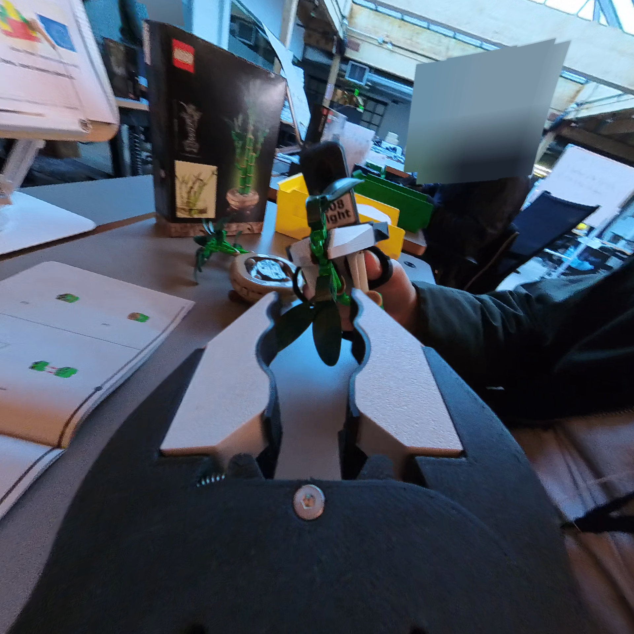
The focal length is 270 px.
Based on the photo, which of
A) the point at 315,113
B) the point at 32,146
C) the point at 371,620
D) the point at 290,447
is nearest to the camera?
the point at 371,620

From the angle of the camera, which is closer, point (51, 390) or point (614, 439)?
point (51, 390)

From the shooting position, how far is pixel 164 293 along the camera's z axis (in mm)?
338

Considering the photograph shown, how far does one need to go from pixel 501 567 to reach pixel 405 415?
0.032 m

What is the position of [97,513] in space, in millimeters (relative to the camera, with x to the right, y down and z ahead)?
(-43, 39, 52)

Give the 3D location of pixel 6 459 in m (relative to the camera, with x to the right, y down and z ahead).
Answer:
(-0.192, 0.089, 0.165)

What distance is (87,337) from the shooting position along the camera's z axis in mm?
250

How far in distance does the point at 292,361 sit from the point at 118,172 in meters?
2.687

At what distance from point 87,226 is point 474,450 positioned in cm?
53.0

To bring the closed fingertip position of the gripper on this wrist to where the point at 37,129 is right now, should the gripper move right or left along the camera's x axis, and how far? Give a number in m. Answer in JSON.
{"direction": "left", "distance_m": 0.296}

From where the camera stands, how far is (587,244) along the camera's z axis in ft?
10.346

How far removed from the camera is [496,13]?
13.486 ft

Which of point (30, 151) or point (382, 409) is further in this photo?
point (30, 151)

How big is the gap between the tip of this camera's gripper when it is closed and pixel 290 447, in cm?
15.0

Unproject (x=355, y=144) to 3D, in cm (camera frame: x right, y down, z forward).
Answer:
(20.9, -94.8, 145.9)

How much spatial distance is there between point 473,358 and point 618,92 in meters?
7.665

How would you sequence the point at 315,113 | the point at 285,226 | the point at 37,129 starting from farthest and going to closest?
the point at 315,113 → the point at 285,226 → the point at 37,129

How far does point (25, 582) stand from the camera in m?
0.135

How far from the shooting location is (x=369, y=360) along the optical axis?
0.288ft

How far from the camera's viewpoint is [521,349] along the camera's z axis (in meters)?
0.342

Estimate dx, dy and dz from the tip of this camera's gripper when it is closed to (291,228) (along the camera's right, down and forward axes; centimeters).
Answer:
(-5.6, -18.5, 44.4)

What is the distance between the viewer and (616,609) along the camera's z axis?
8.49 inches

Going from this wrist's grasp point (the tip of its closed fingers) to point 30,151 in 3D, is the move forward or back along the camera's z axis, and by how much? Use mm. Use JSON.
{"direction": "forward", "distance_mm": 178}

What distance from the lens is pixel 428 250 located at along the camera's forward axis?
41.90 inches

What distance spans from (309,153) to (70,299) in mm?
293

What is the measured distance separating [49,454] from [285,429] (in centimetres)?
16.1

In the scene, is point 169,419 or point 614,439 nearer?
point 169,419
